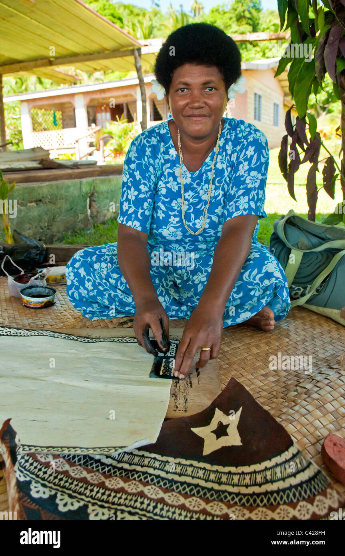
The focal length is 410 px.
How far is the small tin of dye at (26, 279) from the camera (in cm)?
231.2
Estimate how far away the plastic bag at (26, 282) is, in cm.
226.2
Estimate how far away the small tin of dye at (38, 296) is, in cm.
213.1
